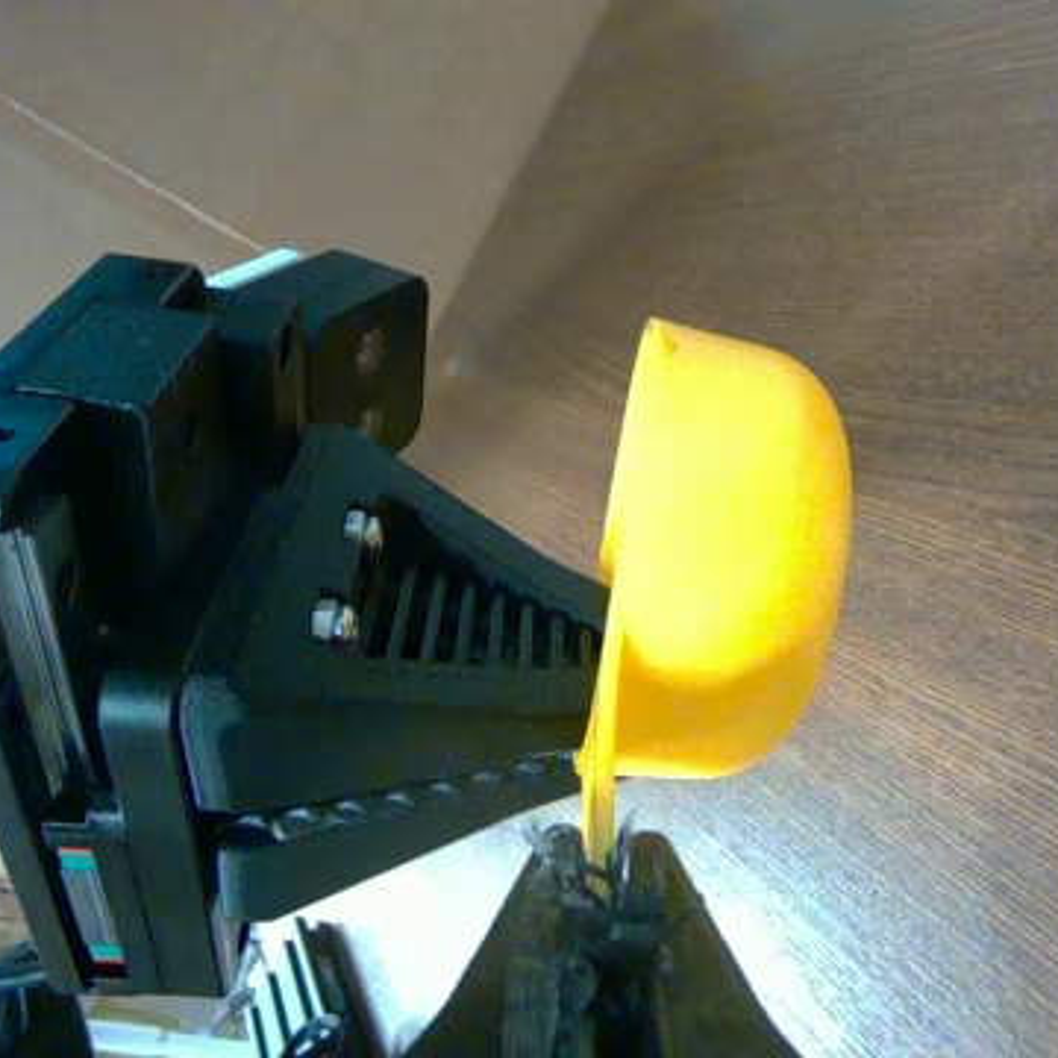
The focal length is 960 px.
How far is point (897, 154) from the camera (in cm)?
40.5
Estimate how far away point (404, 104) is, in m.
0.784
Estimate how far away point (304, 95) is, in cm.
75.0
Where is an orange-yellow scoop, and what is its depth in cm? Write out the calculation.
Position in the image: (733, 489)
Edge pixels: (687, 774), (758, 348)
Apparent size = sqrt((758 - 687)^2 + (774 - 348)^2) = 432 px
Real size ≈ 5.6 cm
Distance = focal length * real size / apparent size = 960 * 5.6 / 432 = 12.4 cm
